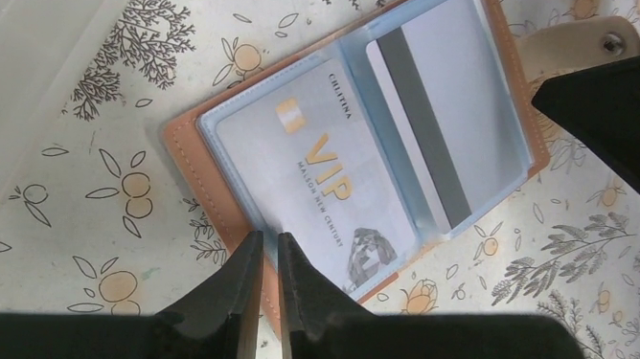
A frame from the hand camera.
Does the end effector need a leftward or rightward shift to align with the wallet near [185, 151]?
left
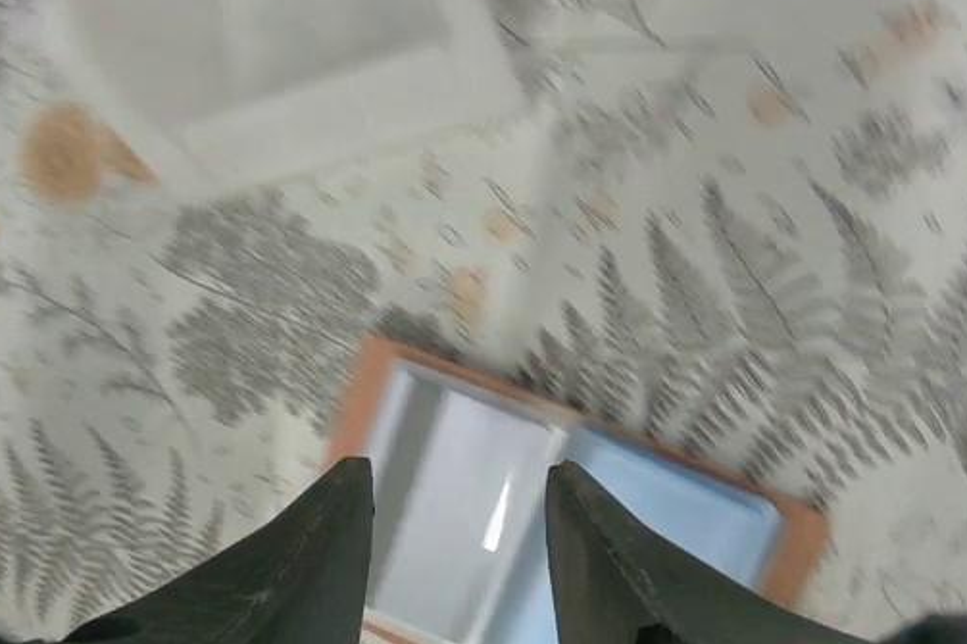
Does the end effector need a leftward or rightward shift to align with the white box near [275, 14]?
left
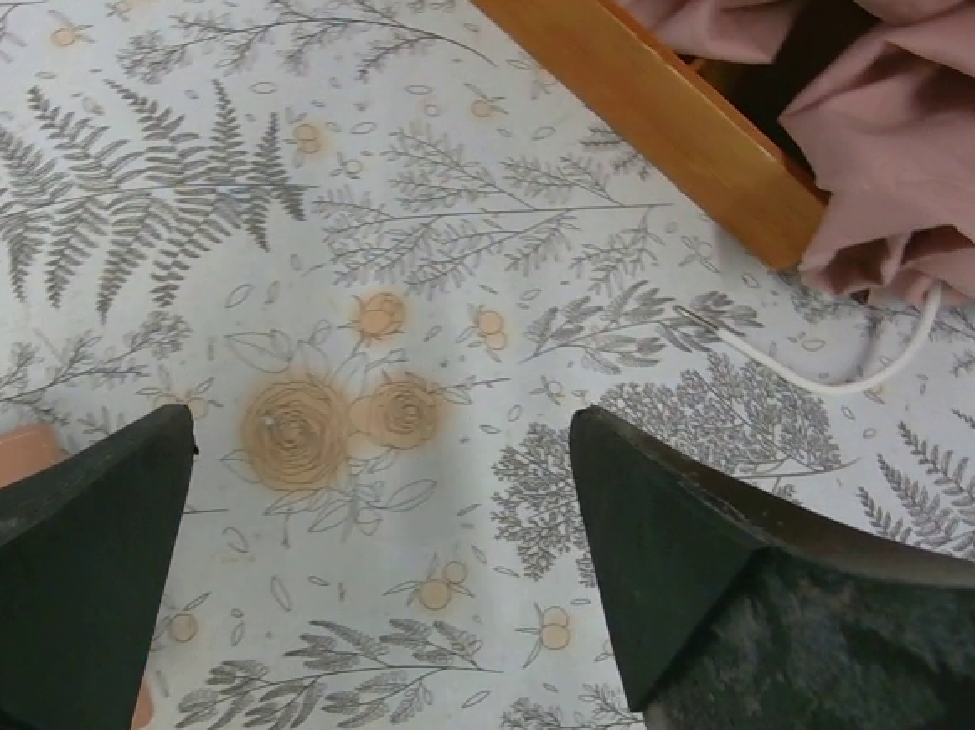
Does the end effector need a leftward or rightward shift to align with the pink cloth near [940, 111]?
right
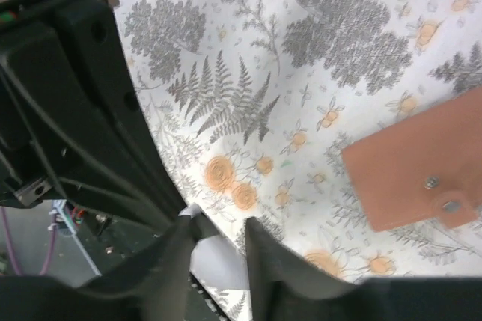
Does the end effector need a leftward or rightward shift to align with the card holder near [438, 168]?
right
